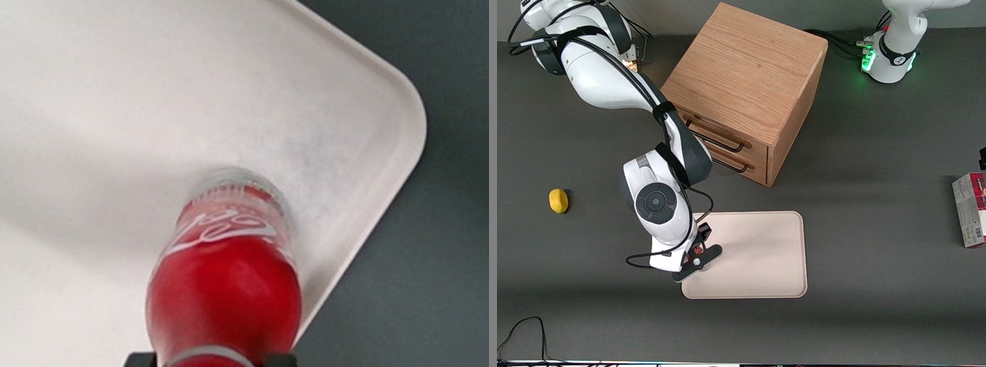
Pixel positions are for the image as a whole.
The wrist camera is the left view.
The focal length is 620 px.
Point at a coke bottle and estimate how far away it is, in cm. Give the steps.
Location: (221, 290)
Edges: (151, 343), (292, 343)
Span in pixels = 292 - 151 = 141 px
Physical span ~ 3.7 cm
Distance from the camera = focal length * physical span / span in pixels = 620 * 3.7 / 141 = 16.3 cm
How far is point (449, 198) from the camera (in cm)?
32.2
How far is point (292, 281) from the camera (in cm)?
18.0
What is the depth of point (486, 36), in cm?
31.5
